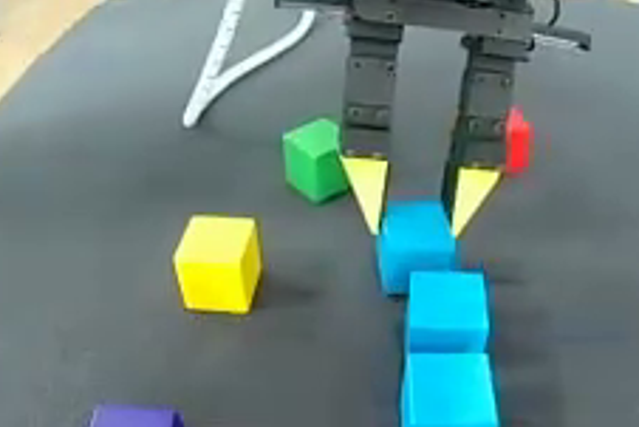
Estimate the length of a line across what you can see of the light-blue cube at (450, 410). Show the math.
Real size ≈ 3.1 cm
Edge pixels: (402, 410), (496, 410)
Apparent size = 496 - 402 = 94 px
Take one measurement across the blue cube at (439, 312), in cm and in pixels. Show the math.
Real size ≈ 3.1 cm
Edge pixels: (408, 312), (487, 312)
Apparent size = 487 - 408 = 79 px
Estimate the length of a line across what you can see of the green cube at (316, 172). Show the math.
Real size ≈ 4.4 cm
Edge pixels: (308, 124), (321, 202)
Apparent size = sqrt((321 - 308)^2 + (202 - 124)^2) = 79 px
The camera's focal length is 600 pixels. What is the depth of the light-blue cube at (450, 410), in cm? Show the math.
Depth = focal length * real size / apparent size = 600 * 3.1 / 94 = 19.8 cm
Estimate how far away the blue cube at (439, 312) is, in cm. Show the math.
Depth = focal length * real size / apparent size = 600 * 3.1 / 79 = 23.5 cm
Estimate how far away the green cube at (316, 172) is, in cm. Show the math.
Depth = focal length * real size / apparent size = 600 * 4.4 / 79 = 33.4 cm
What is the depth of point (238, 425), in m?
0.222
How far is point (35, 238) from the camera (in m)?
0.299
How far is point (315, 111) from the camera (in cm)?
39.6
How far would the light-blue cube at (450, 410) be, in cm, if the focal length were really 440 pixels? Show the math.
Depth = focal length * real size / apparent size = 440 * 3.1 / 94 = 14.5 cm
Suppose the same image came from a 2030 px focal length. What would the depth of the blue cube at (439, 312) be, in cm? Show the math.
Depth = focal length * real size / apparent size = 2030 * 3.1 / 79 = 79.7 cm
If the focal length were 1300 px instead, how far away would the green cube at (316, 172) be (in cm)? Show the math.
Depth = focal length * real size / apparent size = 1300 * 4.4 / 79 = 72.4 cm
